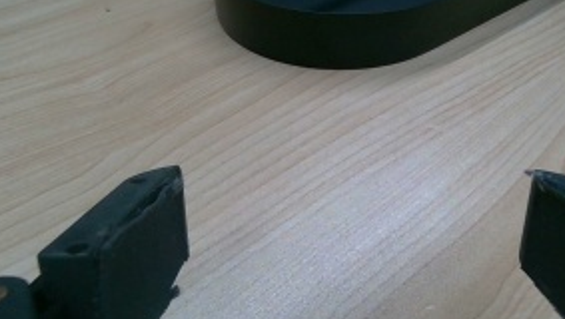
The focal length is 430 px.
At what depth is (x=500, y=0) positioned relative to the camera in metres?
0.245

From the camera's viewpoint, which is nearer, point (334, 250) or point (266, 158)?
point (334, 250)

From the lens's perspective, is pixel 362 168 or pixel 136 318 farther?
pixel 362 168

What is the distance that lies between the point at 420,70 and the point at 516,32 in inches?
2.80

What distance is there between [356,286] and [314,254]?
0.73 inches

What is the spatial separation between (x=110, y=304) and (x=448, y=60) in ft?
0.682

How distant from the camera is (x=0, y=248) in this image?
0.161 m

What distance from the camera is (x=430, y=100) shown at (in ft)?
0.669

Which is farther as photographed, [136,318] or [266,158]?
[266,158]

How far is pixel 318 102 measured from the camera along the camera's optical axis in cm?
20.7

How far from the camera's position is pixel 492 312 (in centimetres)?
13.1

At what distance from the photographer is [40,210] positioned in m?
0.172

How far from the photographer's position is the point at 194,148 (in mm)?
191

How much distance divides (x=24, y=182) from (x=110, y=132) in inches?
1.56

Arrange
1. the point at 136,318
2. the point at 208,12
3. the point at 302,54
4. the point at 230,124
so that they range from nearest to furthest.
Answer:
the point at 136,318 → the point at 230,124 → the point at 302,54 → the point at 208,12

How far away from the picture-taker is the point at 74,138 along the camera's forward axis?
0.200 meters

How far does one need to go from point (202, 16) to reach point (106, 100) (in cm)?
8.7

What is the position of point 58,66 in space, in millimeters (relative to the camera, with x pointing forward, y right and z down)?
(242, -120, -50)

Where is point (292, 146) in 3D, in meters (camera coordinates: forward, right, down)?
(0.189, 0.005, -0.006)

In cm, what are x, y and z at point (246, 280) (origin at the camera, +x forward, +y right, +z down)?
(14.6, -1.2, 4.1)

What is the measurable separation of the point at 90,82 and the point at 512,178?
0.205 m

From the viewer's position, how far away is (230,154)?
0.187 meters

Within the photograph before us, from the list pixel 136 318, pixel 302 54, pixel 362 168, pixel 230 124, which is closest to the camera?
pixel 136 318
